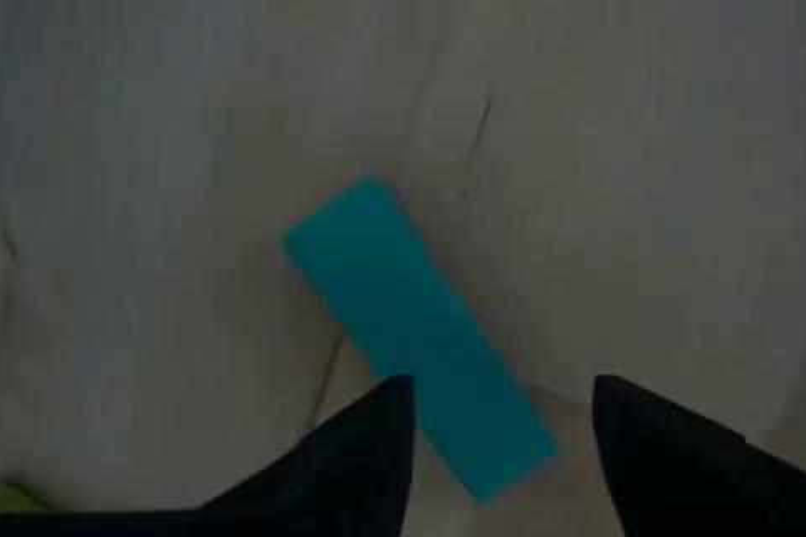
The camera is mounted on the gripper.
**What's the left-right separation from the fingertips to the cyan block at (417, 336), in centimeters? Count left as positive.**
+1.9

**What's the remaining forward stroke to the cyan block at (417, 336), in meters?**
0.015

